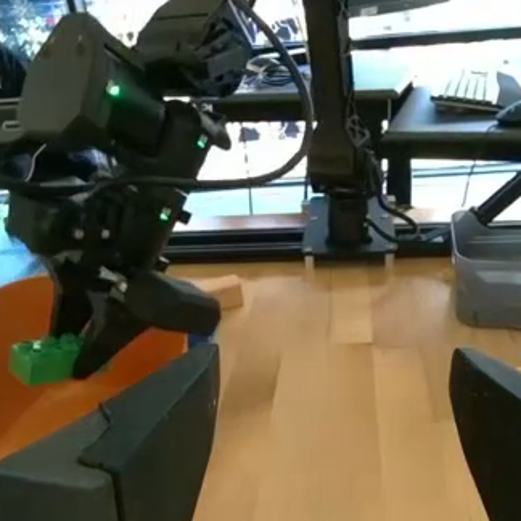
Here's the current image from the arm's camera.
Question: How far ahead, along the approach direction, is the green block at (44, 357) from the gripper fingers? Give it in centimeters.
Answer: About 23.2 cm.

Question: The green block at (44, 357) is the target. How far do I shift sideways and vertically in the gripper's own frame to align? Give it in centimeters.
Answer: 18.7 cm left; 12.4 cm down.

